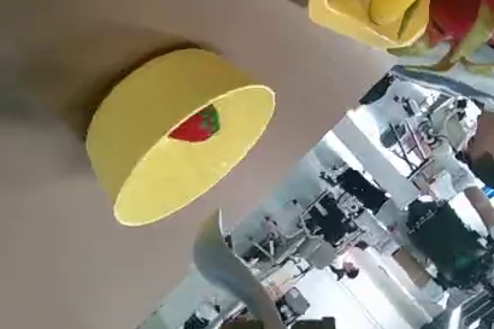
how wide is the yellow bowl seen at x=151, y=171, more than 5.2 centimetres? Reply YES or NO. YES
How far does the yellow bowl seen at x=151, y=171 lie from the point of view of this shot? ~30.4 centimetres
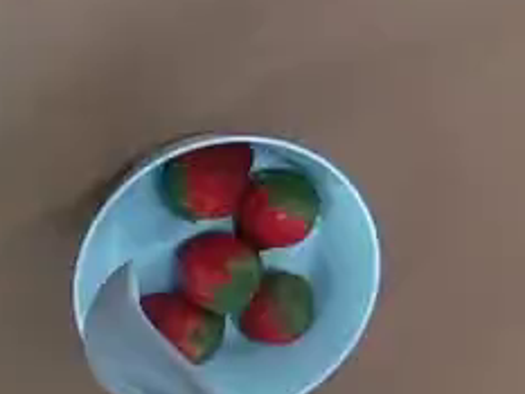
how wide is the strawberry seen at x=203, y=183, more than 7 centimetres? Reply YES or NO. NO
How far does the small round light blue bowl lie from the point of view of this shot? ~36.5 centimetres
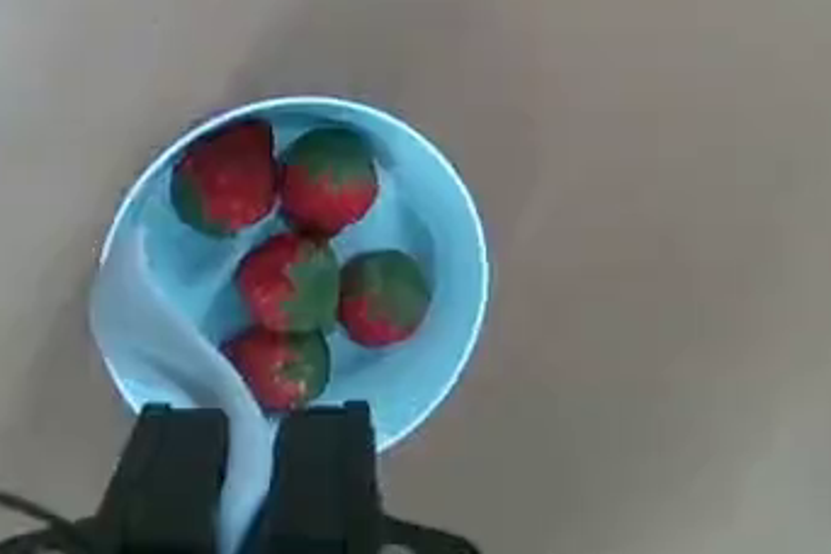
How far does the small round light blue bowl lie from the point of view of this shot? ~31.2 centimetres
